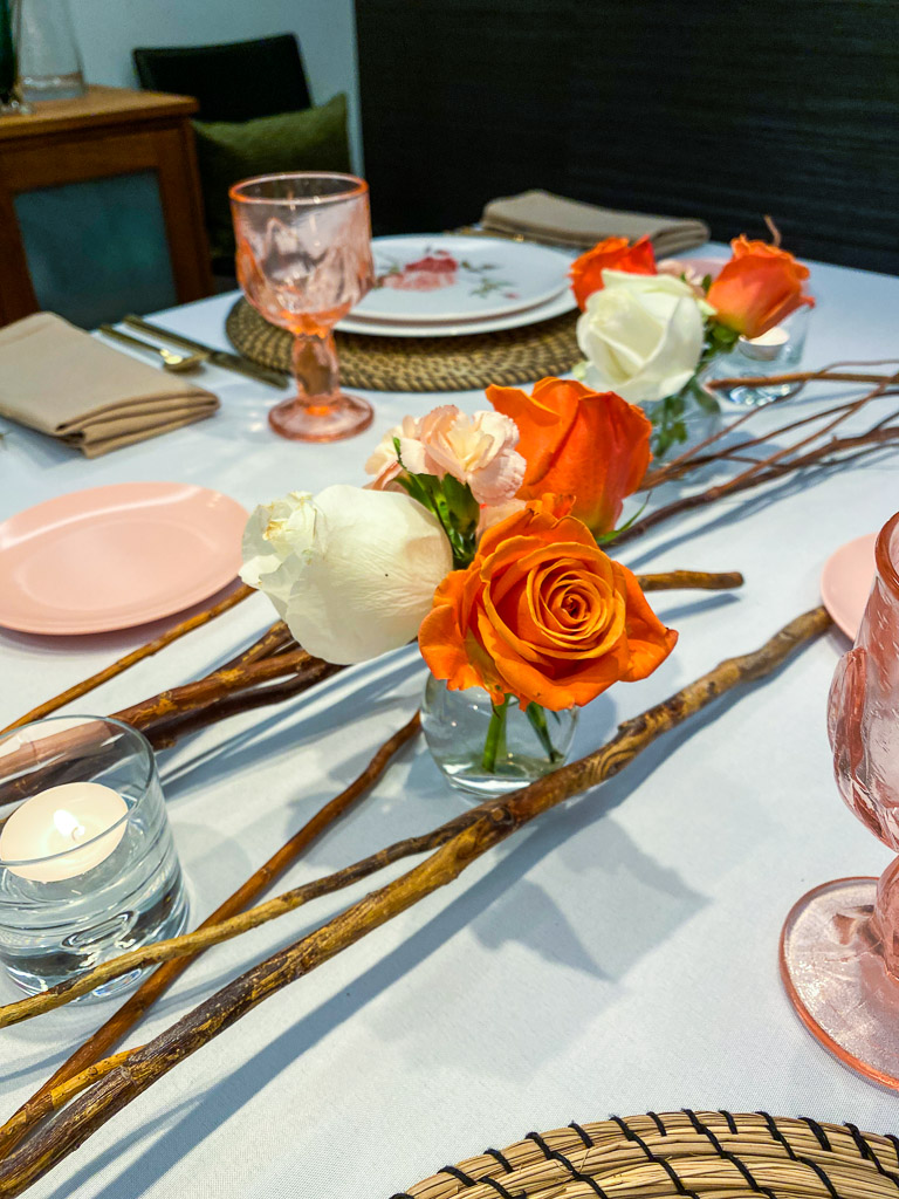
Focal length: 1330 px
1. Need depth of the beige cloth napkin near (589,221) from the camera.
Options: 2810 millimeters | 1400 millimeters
1400 millimeters
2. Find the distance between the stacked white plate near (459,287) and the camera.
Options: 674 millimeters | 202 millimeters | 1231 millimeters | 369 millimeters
1231 millimeters
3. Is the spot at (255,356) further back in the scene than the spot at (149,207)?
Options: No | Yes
No
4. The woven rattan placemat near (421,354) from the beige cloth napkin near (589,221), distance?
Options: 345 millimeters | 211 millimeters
345 millimeters
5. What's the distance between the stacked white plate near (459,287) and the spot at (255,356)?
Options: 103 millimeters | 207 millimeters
207 millimeters
